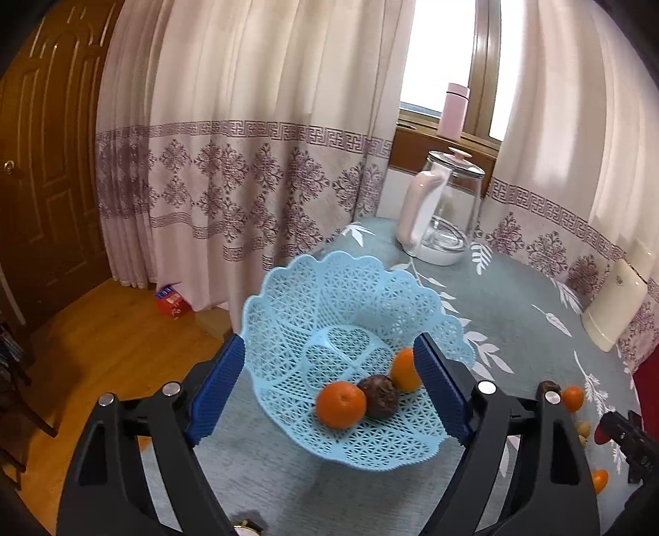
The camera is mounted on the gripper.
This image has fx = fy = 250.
the spot at (143, 329) camera distance = 1002 millimeters
the spot at (426, 180) distance from lens = 345 millimeters
depth reading for the spot at (204, 293) = 1058 millimeters
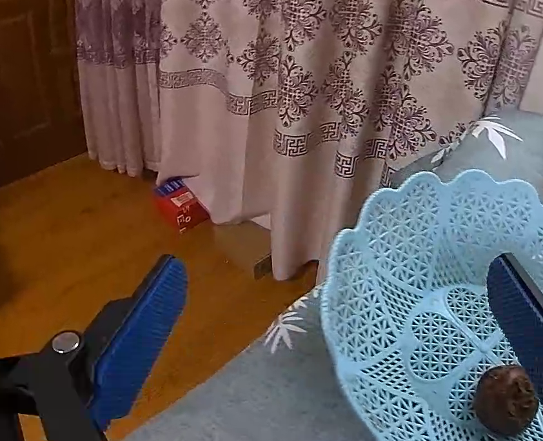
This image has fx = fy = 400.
the spot at (208, 169) camera distance = 1237 millimeters
the spot at (246, 335) distance from lens = 1042 millimeters
depth reading for the spot at (196, 37) = 1019 millimeters
